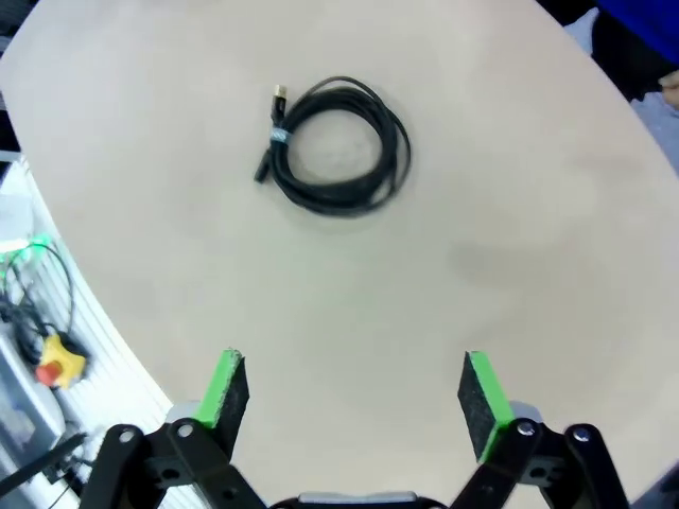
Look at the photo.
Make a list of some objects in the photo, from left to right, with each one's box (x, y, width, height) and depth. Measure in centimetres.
1. yellow emergency stop button: [36, 334, 50, 54], 53.9 cm
2. coiled black cable: [255, 76, 157, 141], 33.2 cm

